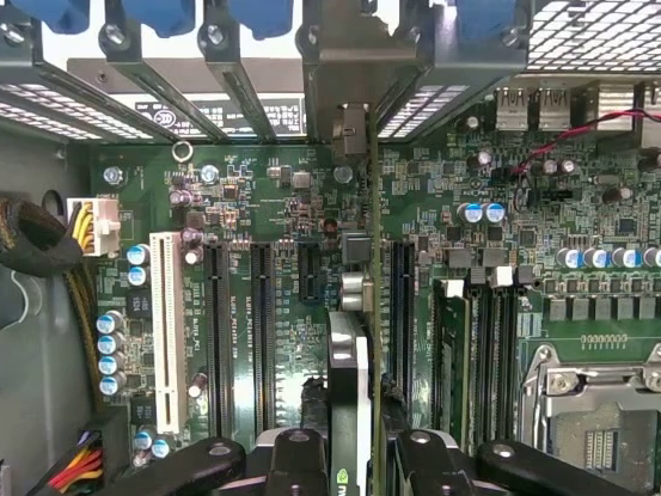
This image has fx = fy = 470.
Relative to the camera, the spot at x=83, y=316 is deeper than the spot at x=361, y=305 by 1.9 in.
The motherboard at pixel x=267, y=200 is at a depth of 8.1 in.
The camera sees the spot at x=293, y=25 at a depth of 3.7 in.
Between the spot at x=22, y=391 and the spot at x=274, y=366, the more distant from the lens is the spot at x=274, y=366.
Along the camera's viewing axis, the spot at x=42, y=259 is 5.9 in out.
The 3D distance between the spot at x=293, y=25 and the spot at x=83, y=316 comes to 6.4 in.
